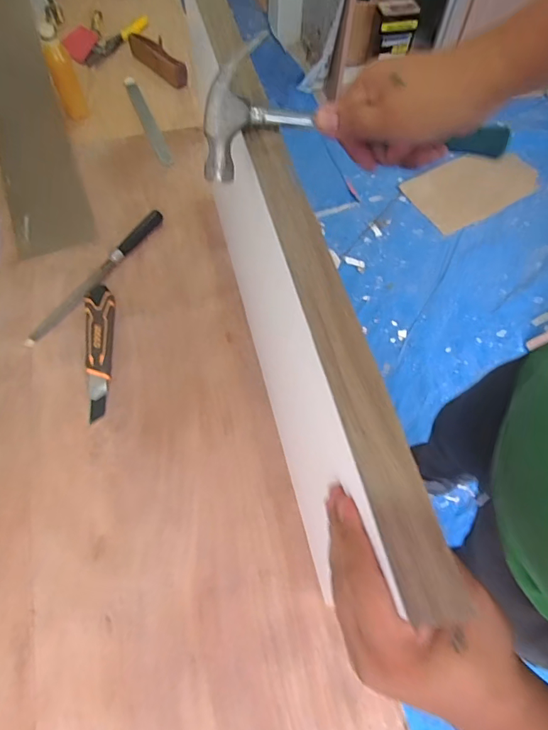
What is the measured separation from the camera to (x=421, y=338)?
1.441 meters

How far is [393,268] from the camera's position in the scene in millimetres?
1555

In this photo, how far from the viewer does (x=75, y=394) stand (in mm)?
673

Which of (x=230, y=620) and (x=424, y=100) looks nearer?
(x=424, y=100)

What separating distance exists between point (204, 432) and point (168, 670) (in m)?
0.288

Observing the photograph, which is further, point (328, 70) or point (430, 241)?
point (328, 70)

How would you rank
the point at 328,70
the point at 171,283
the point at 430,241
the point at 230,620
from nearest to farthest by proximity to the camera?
1. the point at 230,620
2. the point at 171,283
3. the point at 430,241
4. the point at 328,70

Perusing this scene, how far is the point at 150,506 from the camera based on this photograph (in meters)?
0.586

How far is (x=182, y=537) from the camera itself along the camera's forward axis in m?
0.568

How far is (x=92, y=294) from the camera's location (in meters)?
0.725

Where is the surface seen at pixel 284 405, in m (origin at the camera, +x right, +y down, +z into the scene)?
(0.015, 0.056, 0.613)

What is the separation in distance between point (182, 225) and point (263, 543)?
58.2cm

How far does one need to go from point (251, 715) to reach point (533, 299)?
146.6 centimetres

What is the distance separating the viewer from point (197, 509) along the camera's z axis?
23.23 inches

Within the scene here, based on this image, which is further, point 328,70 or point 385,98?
point 328,70

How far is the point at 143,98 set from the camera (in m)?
1.018

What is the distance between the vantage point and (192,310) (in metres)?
0.742

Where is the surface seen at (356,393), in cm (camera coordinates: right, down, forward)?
(4.5, 1.5, 23.9)

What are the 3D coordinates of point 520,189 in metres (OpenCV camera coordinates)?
(0.987, -0.703, 1.767)

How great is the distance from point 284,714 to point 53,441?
0.455 meters

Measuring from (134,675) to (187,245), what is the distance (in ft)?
2.146

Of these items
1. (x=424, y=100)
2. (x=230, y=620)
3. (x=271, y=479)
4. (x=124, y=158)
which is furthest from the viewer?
(x=124, y=158)

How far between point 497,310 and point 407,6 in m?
1.245
